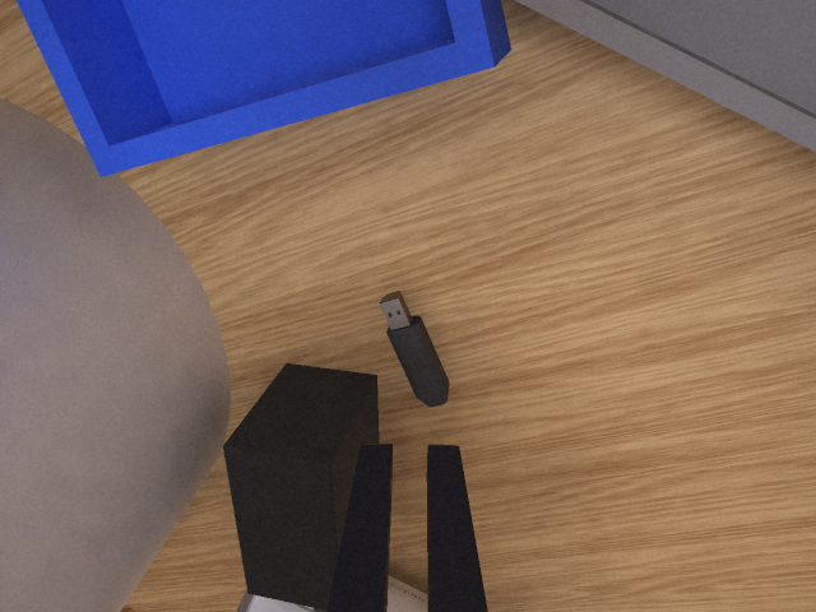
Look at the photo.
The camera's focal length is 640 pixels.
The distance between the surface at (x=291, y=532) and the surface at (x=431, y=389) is 73 mm.
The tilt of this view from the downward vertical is 30 degrees.
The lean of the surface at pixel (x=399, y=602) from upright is 7 degrees.
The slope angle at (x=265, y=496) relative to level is 0 degrees.
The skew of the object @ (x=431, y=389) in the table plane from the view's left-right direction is 67 degrees.
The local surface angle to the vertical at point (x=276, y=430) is 0 degrees.
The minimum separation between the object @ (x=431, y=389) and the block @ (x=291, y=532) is 15 mm.
